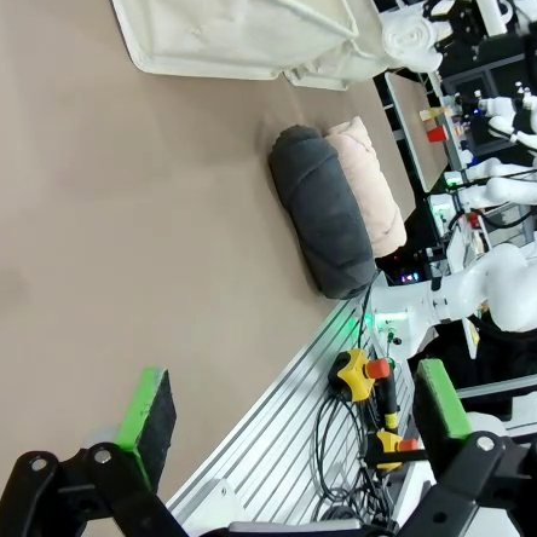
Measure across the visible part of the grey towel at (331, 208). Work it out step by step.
Real span ≈ 8.1 cm
Endpoints: (292, 224), (356, 198)
Apparent span = √((356 - 292)² + (224 - 198)²) = 69 px
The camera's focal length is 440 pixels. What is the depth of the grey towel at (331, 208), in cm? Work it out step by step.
Distance from the camera = focal length × real span / apparent span = 440 × 8.1 / 69 = 51.7 cm
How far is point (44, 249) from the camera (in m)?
0.242
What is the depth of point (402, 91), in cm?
199.8
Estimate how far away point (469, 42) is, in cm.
57.5
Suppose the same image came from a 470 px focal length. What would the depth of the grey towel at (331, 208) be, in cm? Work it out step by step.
Distance from the camera = focal length × real span / apparent span = 470 × 8.1 / 69 = 55.2 cm
